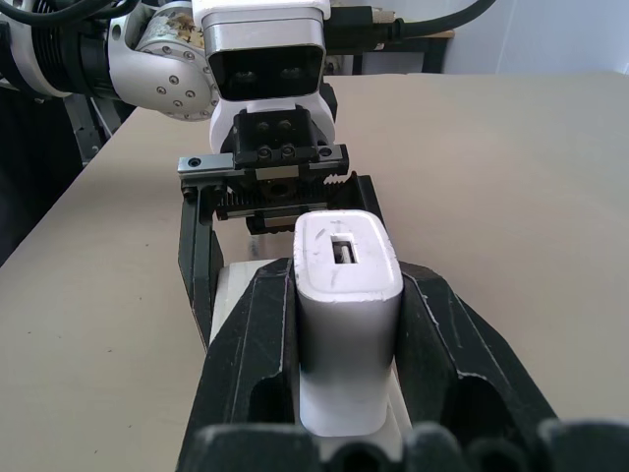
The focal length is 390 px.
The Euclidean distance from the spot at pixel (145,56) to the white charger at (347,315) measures 8.3 inches.
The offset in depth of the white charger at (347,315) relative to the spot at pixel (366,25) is -2.8 inches.
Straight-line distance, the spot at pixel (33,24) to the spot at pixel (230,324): 8.5 inches.
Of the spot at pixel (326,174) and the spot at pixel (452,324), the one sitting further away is the spot at pixel (326,174).
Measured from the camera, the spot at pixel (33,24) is 7.7 inches away.
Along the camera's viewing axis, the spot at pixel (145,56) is 8.6 inches out.
